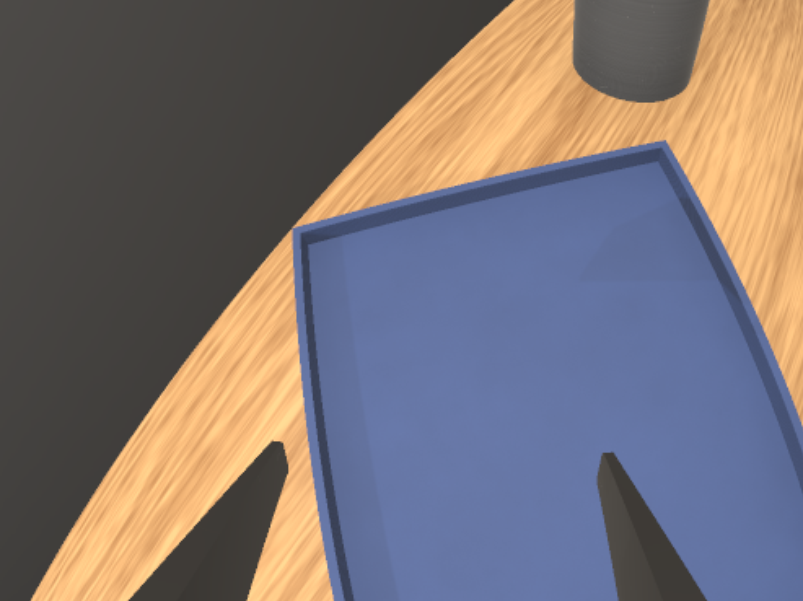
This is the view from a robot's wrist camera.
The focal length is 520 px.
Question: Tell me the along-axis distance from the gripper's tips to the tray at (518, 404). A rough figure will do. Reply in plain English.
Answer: Looks like 3 inches.

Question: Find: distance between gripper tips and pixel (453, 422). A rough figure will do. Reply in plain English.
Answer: 3 inches in a straight line.

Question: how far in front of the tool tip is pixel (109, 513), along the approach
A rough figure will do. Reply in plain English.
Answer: About 1 inch, forward only.

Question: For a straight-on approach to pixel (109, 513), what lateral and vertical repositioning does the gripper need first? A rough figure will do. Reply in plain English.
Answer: Adjust 7 inches left and 4 inches down.

